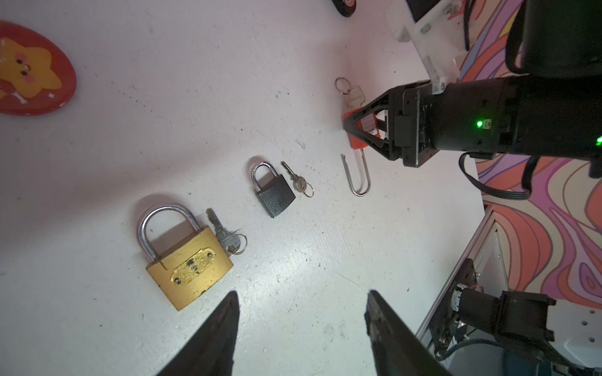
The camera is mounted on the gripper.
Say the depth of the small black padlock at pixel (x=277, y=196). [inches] 8.1 in.
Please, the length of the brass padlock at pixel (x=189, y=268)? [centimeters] 7.1 cm.
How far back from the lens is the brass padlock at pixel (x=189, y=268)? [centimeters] 15.8 cm.
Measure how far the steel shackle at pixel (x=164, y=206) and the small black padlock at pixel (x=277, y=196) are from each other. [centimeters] 9.3 cm.
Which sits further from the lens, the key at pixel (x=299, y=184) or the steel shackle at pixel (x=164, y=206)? The key.
